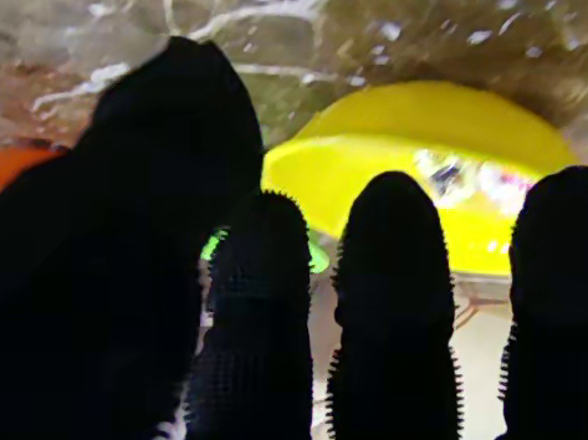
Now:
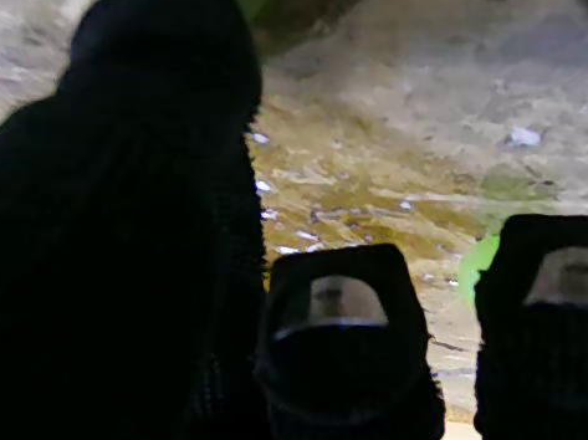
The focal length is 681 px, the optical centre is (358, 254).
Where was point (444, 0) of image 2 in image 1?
out of view
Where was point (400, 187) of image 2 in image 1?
out of view
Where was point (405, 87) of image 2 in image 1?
out of view
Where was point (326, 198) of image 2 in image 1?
out of view
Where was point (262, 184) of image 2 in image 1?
out of view
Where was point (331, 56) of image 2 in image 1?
out of view
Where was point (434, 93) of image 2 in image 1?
out of view
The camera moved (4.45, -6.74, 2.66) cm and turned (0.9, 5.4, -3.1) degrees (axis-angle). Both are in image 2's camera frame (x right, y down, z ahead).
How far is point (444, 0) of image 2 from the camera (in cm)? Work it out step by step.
Same point in image 1: out of view, so can't triangulate
Depth ~ 8.2 cm
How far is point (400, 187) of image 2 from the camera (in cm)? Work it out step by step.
Same point in image 1: out of view, so can't triangulate
Depth ~ 13.9 cm
